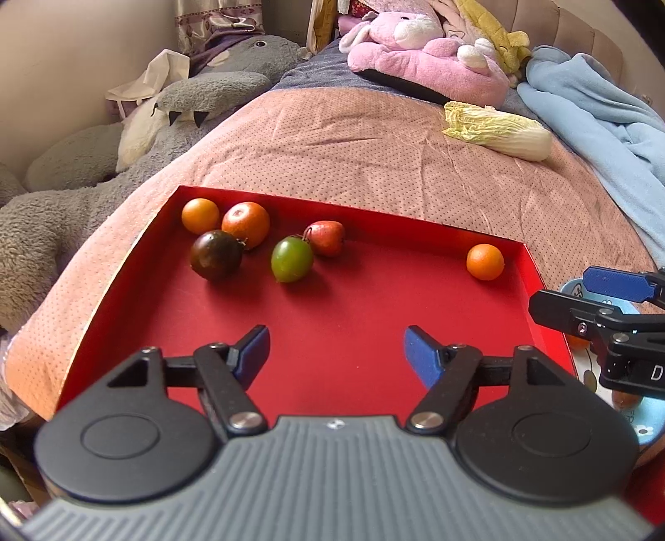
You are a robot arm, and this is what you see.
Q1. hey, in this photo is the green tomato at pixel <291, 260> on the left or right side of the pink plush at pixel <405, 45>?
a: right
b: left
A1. b

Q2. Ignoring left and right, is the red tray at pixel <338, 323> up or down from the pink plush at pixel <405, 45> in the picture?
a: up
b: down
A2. b

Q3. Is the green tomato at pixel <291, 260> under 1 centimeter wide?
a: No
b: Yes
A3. a

